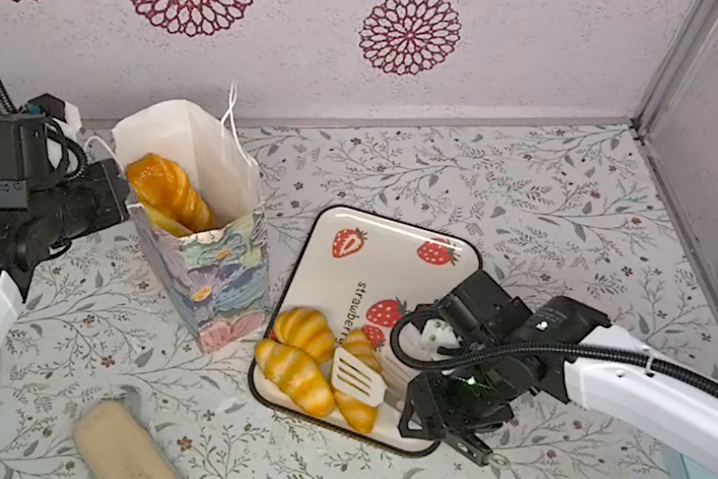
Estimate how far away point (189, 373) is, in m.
0.941
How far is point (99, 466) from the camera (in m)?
0.841
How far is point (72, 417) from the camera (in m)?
0.900
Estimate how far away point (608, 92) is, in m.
1.248
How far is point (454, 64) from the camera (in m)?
1.199
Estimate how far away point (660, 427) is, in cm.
51.9
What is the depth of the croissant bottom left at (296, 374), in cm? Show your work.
Physical span ≈ 13.0 cm
Edge pixels: (260, 339), (331, 410)
Span in the image = √((331 − 260)² + (410 − 339)²) = 100 px
Focal length ≈ 680 px
Depth = focal length × physical span ÷ span in the image = 680 × 13.0 ÷ 100 = 88.4 cm
